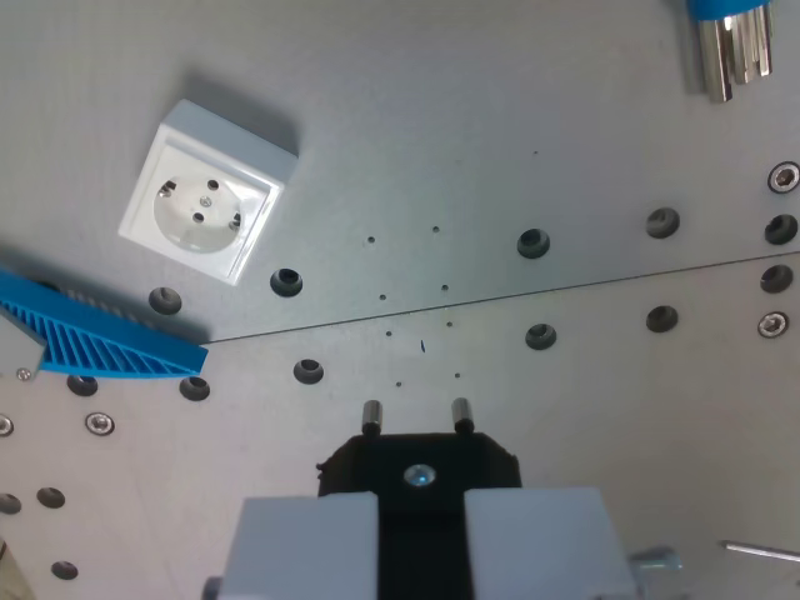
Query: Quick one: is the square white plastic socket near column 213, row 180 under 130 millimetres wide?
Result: Yes
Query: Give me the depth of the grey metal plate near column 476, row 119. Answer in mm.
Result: 388 millimetres
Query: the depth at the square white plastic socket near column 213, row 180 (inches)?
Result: 14.4 inches
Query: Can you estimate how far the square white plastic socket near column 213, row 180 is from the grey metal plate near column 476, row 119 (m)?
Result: 0.132 metres
